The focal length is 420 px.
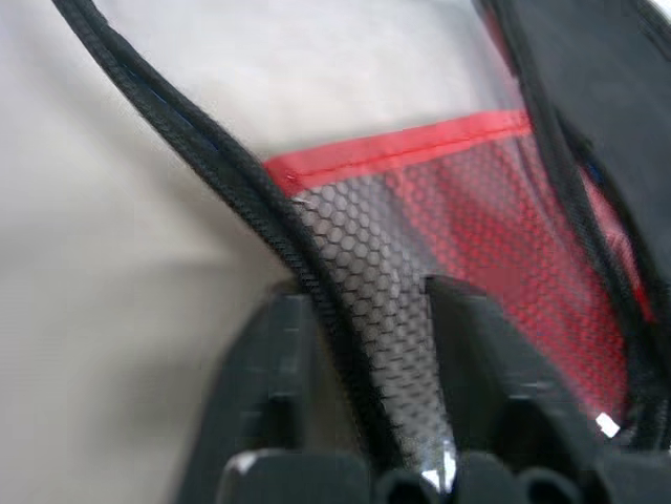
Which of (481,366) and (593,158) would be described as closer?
(481,366)

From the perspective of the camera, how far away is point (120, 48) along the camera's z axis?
0.295ft

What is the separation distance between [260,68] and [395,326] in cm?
9.0

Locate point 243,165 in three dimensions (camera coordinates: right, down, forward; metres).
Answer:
(-0.020, -0.019, 0.089)

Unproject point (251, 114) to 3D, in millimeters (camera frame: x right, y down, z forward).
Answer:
(-25, -41, 121)

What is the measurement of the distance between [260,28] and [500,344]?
123mm

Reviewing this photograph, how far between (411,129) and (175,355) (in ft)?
0.309

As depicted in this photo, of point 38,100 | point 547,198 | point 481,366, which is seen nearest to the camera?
point 481,366

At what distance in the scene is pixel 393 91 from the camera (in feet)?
0.440

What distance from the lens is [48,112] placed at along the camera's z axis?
96 mm

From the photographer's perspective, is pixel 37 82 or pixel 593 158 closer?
pixel 37 82

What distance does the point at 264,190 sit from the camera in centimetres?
9.0

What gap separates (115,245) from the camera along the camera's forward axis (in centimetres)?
9.5

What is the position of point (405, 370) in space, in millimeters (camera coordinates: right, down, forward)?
(16, 27, 95)

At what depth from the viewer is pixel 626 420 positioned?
117mm

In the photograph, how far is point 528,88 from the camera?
16.0 cm

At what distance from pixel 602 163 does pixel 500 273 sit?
7.1 cm

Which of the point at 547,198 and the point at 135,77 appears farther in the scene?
the point at 547,198

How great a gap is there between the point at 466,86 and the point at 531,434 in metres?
0.125

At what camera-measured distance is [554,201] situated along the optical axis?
13.8 centimetres

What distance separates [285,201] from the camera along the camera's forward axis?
0.092 m

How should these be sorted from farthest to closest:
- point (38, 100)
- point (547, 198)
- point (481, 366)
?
point (547, 198)
point (38, 100)
point (481, 366)

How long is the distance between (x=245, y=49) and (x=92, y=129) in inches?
2.17
